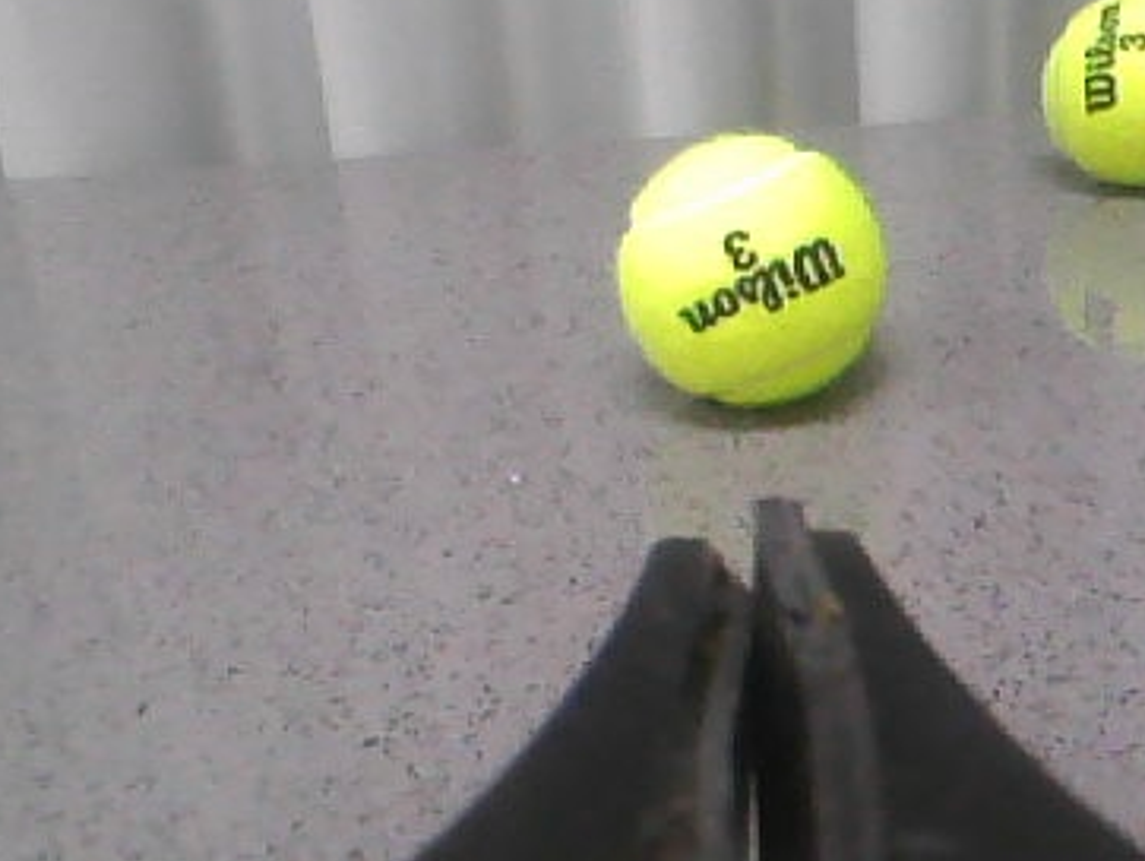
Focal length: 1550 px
The true width of the tennis ball is 7cm.
